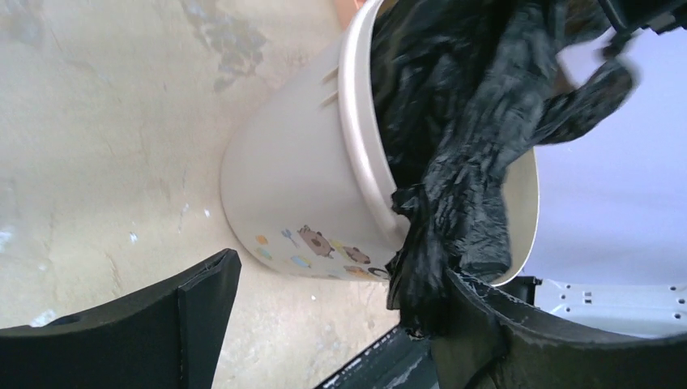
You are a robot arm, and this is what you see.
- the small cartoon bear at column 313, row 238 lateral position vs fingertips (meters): left: 0.018
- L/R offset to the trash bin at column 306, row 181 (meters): left: 0.020
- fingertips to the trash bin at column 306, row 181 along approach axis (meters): 0.083
